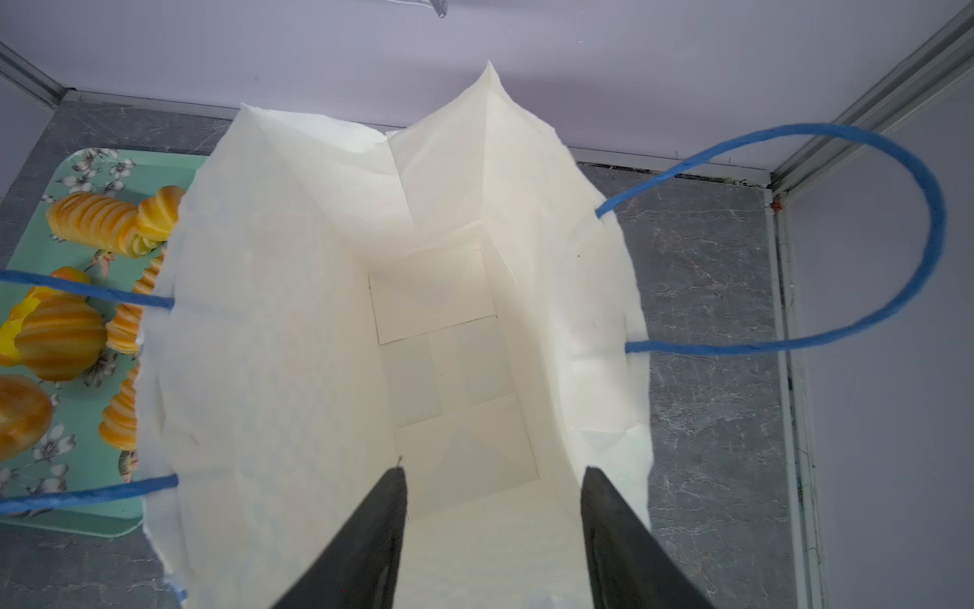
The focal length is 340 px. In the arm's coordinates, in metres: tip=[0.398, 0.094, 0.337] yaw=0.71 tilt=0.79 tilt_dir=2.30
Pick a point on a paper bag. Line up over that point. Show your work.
Paper bag: at (454, 252)
Where the gripper would land: (495, 432)
Gap right in the image ~ -0.045 m
Gap up in the image ~ 0.187 m
Image right, in the arm's axes = (cos(yaw), sin(yaw)) = (cos(0.71), sin(0.71)) = (0.758, 0.652)
Image up, in the arm's axes = (-sin(yaw), cos(yaw)) = (-0.652, 0.758)
Move = gap right * image right + gap up * image up = -0.045 * (0.758, 0.652) + 0.187 * (-0.652, 0.758) = (-0.156, 0.112) m
Goal = tip + move = (0.398, 0.094) + (-0.156, 0.112) = (0.242, 0.206) m
Distance to move = sqrt((-0.156)**2 + 0.112**2) = 0.192 m
Already lined up (within 0.02 m)? 0.192 >= 0.02, so no
